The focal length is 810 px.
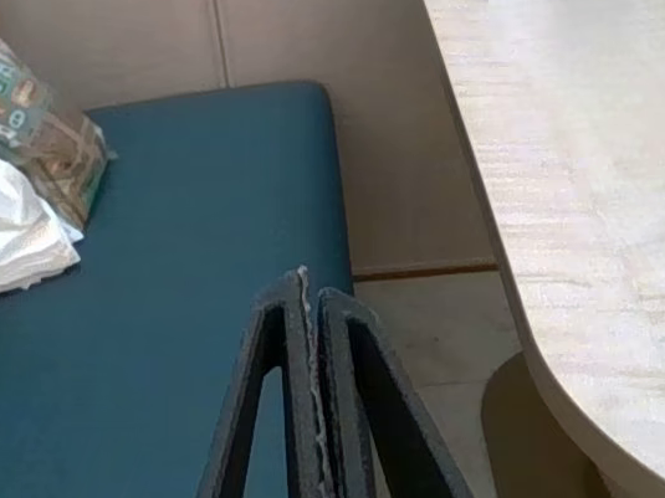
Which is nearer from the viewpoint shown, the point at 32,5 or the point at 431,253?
the point at 32,5

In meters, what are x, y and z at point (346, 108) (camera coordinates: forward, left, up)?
(1.507, -0.019, 0.249)

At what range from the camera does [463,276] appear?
1.715m

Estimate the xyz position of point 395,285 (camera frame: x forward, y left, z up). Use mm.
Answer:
(1706, -126, -78)

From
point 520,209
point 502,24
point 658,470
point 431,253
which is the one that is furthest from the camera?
point 431,253

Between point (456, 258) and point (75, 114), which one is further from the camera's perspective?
point (456, 258)

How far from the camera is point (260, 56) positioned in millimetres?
1438

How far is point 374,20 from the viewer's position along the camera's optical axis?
141.5 centimetres

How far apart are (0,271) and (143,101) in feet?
1.832

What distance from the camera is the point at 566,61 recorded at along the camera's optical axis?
0.651 metres

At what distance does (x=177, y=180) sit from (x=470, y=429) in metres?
0.637

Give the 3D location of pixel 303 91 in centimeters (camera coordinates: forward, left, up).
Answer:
(138.8, 5.2, 26.0)

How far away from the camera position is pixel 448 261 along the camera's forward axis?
1.717 m

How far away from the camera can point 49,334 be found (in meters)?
0.897

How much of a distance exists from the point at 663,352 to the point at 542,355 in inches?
2.06

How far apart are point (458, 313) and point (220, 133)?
0.619 metres

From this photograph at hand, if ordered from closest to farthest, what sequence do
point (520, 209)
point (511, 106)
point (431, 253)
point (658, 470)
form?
1. point (658, 470)
2. point (520, 209)
3. point (511, 106)
4. point (431, 253)

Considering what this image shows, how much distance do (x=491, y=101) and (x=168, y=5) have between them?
0.912 meters

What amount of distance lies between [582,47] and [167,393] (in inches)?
19.20

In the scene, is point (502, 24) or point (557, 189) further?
point (502, 24)

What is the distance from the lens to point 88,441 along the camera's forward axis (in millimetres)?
758

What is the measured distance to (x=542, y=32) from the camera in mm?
700

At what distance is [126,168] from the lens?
1213 millimetres
